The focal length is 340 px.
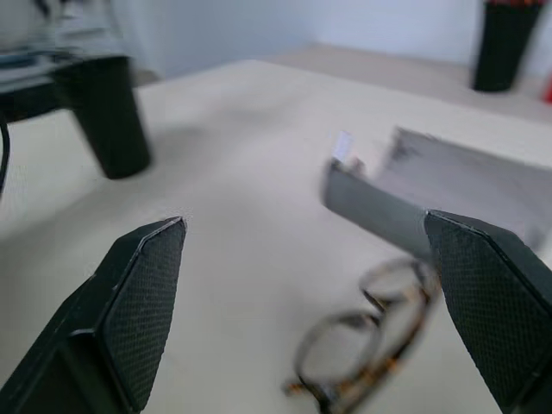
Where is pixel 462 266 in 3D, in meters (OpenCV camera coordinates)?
(0.045, 0.014, 0.081)

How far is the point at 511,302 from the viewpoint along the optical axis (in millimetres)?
64

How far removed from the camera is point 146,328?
7.0 centimetres

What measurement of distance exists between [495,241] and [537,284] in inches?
0.50

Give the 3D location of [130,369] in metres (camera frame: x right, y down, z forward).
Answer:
(-0.027, 0.031, 0.063)

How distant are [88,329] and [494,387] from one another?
7.8 centimetres

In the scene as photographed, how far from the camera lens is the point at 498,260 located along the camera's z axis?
0.222 ft

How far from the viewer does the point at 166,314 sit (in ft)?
0.273

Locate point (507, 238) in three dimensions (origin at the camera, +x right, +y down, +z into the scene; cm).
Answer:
(5.0, 0.7, 7.2)

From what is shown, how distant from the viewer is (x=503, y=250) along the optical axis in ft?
0.223

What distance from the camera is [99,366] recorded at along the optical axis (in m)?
0.057

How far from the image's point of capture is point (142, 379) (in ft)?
0.224

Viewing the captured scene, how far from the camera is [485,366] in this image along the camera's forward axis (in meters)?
0.072

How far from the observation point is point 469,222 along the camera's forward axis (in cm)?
8.2

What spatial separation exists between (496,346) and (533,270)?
0.68 inches
